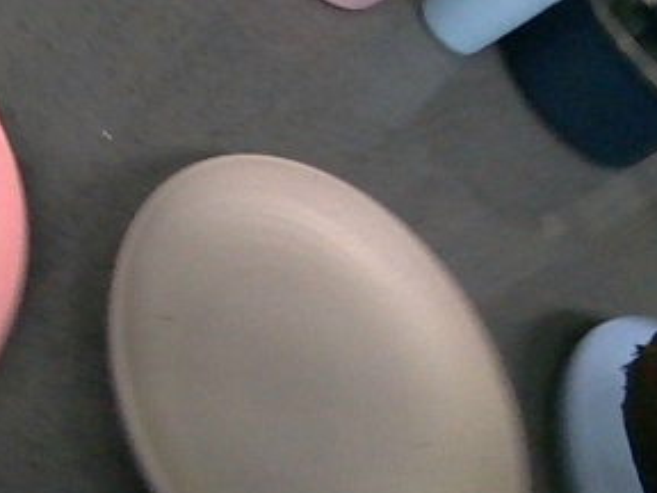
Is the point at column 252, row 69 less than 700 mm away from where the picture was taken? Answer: Yes
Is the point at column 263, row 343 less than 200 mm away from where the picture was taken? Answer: No
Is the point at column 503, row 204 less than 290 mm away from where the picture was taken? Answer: No
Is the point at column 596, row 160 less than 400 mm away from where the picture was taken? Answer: No
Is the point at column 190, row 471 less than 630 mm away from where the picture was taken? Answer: Yes
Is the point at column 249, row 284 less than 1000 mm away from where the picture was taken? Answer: Yes
